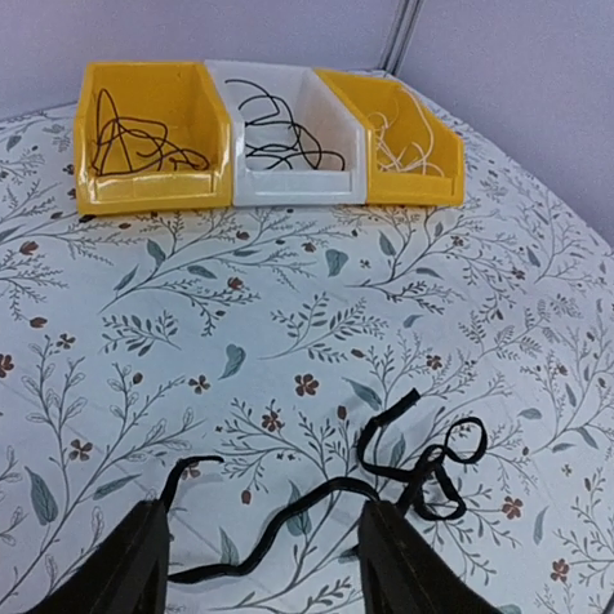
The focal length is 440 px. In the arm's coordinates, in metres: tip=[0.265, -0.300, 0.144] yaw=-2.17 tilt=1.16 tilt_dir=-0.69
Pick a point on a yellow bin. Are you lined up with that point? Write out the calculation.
Yellow bin: pixel (154, 129)
Going straight down, the gripper lands at: (211, 569)
Error right in the image ≈ -0.091 m
Error up in the image ≈ 0.383 m
Image right, in the arm's axes = (cos(yaw), sin(yaw)) = (cos(-2.17), sin(-2.17)) = (-0.564, -0.826)
Image up, in the arm's axes = (-sin(yaw), cos(yaw)) = (0.826, -0.564)
Move = error right × image right + error up × image up = -0.091 × (-0.564, -0.826) + 0.383 × (0.826, -0.564) = (0.368, -0.141) m
Target = tip + move = (0.265, -0.300) + (0.368, -0.141) = (0.633, -0.441) m
Length of the move = √(0.368² + (-0.141)²) = 0.394 m
Lined up (within 0.02 m)? 0.394 ≥ 0.02, so no
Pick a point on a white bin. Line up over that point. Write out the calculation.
White bin: pixel (259, 185)
Going straight down, the gripper lands at: (211, 569)
Error right in the image ≈ 0.016 m
Error up in the image ≈ 0.270 m
Image right, in the arm's axes = (cos(yaw), sin(yaw)) = (cos(-2.17), sin(-2.17)) = (-0.564, -0.826)
Image up, in the arm's axes = (-sin(yaw), cos(yaw)) = (0.826, -0.564)
Move = error right × image right + error up × image up = 0.016 × (-0.564, -0.826) + 0.270 × (0.826, -0.564) = (0.214, -0.165) m
Target = tip + move = (0.265, -0.300) + (0.214, -0.165) = (0.479, -0.465) m
Length of the move = √(0.214² + (-0.165)²) = 0.270 m
Lined up before the move (within 0.02 m)? 0.270 ≥ 0.02, so no
